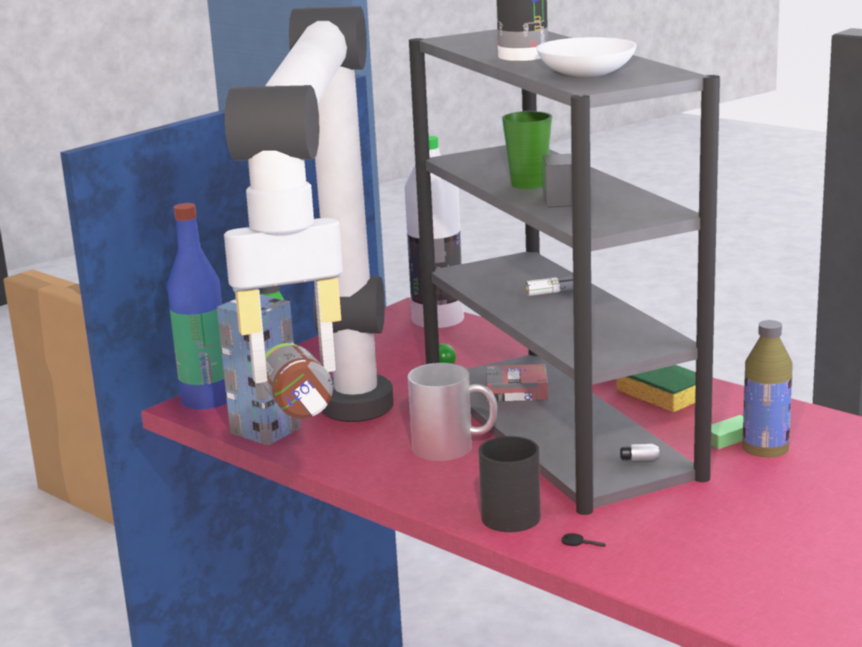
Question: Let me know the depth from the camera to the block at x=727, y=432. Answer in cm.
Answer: 192cm.

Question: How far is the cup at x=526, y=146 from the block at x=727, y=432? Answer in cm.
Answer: 47cm.

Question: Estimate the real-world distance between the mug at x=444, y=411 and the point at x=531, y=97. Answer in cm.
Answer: 49cm.

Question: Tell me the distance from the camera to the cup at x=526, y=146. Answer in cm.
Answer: 183cm.

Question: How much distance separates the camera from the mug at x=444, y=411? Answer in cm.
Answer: 190cm.

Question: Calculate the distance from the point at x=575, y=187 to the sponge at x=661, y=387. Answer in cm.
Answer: 51cm.

